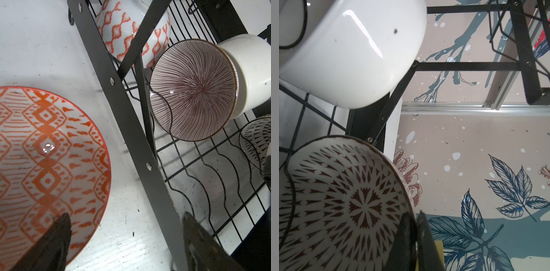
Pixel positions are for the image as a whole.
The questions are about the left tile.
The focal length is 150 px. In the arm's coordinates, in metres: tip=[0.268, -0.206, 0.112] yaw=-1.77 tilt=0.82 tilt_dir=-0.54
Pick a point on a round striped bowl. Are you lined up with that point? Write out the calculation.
Round striped bowl: pixel (193, 89)
Spot straight below the gripper: (95, 201)
Offset right in the picture ≈ 0.124 m
Offset up in the picture ≈ 0.139 m
Picture right, in the arm's axes = (cos(yaw), sin(yaw)) = (cos(-1.77), sin(-1.77)) = (-0.198, -0.980)
Picture up, in the arm's axes = (-sin(yaw), cos(yaw)) = (0.980, -0.198)
Move = offset right · picture right + offset up · picture up = 0.124 · (-0.198, -0.980) + 0.139 · (0.980, -0.198) = (0.112, -0.149) m
Target = tip + move = (0.268, -0.206) + (0.112, -0.149) = (0.380, -0.355) m
Length of the move = √(0.112² + (-0.149)²) = 0.186 m
Lined up (within 0.02 m)? 0.186 ≥ 0.02, so no
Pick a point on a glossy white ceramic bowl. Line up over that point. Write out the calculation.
Glossy white ceramic bowl: pixel (254, 70)
Spot straight below the gripper: (95, 201)
Offset right in the picture ≈ 0.164 m
Offset up in the picture ≈ 0.139 m
Picture right, in the arm's axes = (cos(yaw), sin(yaw)) = (cos(-1.77), sin(-1.77)) = (-0.198, -0.980)
Picture up, in the arm's axes = (-sin(yaw), cos(yaw)) = (0.980, -0.198)
Move = offset right · picture right + offset up · picture up = 0.164 · (-0.198, -0.980) + 0.139 · (0.980, -0.198) = (0.104, -0.188) m
Target = tip + move = (0.268, -0.206) + (0.104, -0.188) = (0.372, -0.394) m
Length of the move = √(0.104² + (-0.188)²) = 0.215 m
Already lined up (within 0.02 m)? 0.215 ≥ 0.02, so no
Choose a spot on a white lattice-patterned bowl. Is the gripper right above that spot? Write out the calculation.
White lattice-patterned bowl: pixel (115, 35)
Spot straight below the gripper: (95, 201)
Offset right in the picture ≈ 0.007 m
Offset up in the picture ≈ 0.189 m
Picture right, in the arm's axes = (cos(yaw), sin(yaw)) = (cos(-1.77), sin(-1.77)) = (-0.198, -0.980)
Picture up, in the arm's axes = (-sin(yaw), cos(yaw)) = (0.980, -0.198)
Move = offset right · picture right + offset up · picture up = 0.007 · (-0.198, -0.980) + 0.189 · (0.980, -0.198) = (0.184, -0.044) m
Target = tip + move = (0.268, -0.206) + (0.184, -0.044) = (0.452, -0.250) m
Length of the move = √(0.184² + (-0.044)²) = 0.189 m
Lined up (within 0.02 m)? 0.189 ≥ 0.02, so no
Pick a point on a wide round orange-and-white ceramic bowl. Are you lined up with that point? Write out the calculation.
Wide round orange-and-white ceramic bowl: pixel (3, 175)
Spot straight below the gripper: (95, 201)
Offset right in the picture ≈ -0.086 m
Offset up in the picture ≈ 0.026 m
Picture right, in the arm's axes = (cos(yaw), sin(yaw)) = (cos(-1.77), sin(-1.77)) = (-0.198, -0.980)
Picture up, in the arm's axes = (-sin(yaw), cos(yaw)) = (0.980, -0.198)
Move = offset right · picture right + offset up · picture up = -0.086 · (-0.198, -0.980) + 0.026 · (0.980, -0.198) = (0.043, 0.079) m
Target = tip + move = (0.268, -0.206) + (0.043, 0.079) = (0.311, -0.127) m
Length of the move = √(0.043² + 0.079²) = 0.090 m
Lined up (within 0.02 m)? 0.090 ≥ 0.02, so no
